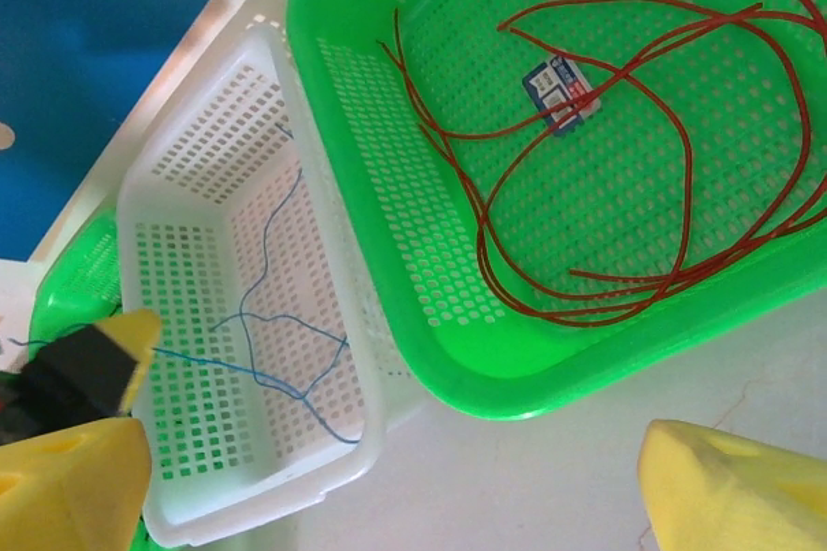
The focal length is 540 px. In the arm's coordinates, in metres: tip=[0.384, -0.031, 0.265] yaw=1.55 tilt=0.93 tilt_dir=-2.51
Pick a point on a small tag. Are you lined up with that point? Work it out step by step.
Small tag: pixel (555, 82)
Spot straight below the gripper: (692, 400)
Error right in the picture ≈ -0.058 m
Error up in the picture ≈ 0.203 m
Picture right, in the arm's axes = (cos(yaw), sin(yaw)) = (cos(1.55), sin(1.55)) = (0.021, 1.000)
Picture up, in the arm's axes = (-sin(yaw), cos(yaw)) = (-1.000, 0.021)
Move = error right × picture right + error up × picture up = -0.058 × (0.021, 1.000) + 0.203 × (-1.000, 0.021) = (-0.204, -0.054) m
New position = tip + move = (0.384, -0.031) + (-0.204, -0.054) = (0.180, -0.085) m
Distance to move = √((-0.204)² + (-0.054)²) = 0.211 m
Lined up (within 0.02 m)? 0.211 ≥ 0.02, so no
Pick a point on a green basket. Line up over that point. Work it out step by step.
Green basket: pixel (591, 203)
Spot straight below the gripper: (692, 400)
Error right in the picture ≈ -0.043 m
Error up in the picture ≈ 0.117 m
Picture right, in the arm's axes = (cos(yaw), sin(yaw)) = (cos(1.55), sin(1.55)) = (0.021, 1.000)
Picture up, in the arm's axes = (-sin(yaw), cos(yaw)) = (-1.000, 0.021)
Move = error right × picture right + error up × picture up = -0.043 × (0.021, 1.000) + 0.117 × (-1.000, 0.021) = (-0.118, -0.041) m
New position = tip + move = (0.384, -0.031) + (-0.118, -0.041) = (0.266, -0.072) m
Distance to move = √((-0.118)² + (-0.041)²) = 0.125 m
Lined up to begin with (within 0.02 m)? 0.125 ≥ 0.02, so no
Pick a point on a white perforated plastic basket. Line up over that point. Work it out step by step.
White perforated plastic basket: pixel (245, 458)
Spot straight below the gripper: (692, 400)
Error right in the picture ≈ -0.354 m
Error up in the picture ≈ -0.061 m
Picture right, in the arm's axes = (cos(yaw), sin(yaw)) = (cos(1.55), sin(1.55)) = (0.021, 1.000)
Picture up, in the arm's axes = (-sin(yaw), cos(yaw)) = (-1.000, 0.021)
Move = error right × picture right + error up × picture up = -0.354 × (0.021, 1.000) + (-0.061) × (-1.000, 0.021) = (0.054, -0.355) m
New position = tip + move = (0.384, -0.031) + (0.054, -0.355) = (0.438, -0.386) m
Distance to move = √(0.054² + (-0.355)²) = 0.359 m
Lined up to begin with (within 0.02 m)? 0.359 ≥ 0.02, so no
